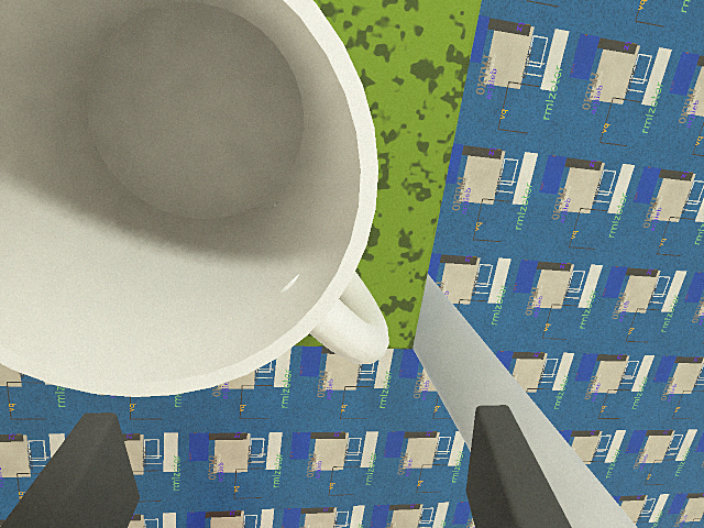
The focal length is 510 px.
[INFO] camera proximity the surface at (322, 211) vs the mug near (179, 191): The surface at (322, 211).
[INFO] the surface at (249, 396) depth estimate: 121.8 centimetres.
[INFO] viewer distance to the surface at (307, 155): 16.2 centimetres.
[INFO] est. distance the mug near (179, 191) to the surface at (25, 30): 8.1 centimetres.
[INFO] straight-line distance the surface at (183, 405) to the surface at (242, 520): 39.5 centimetres.
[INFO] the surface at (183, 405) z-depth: 119.6 centimetres.
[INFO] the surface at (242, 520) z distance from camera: 135.2 centimetres.
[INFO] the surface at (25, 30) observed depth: 10.5 centimetres.
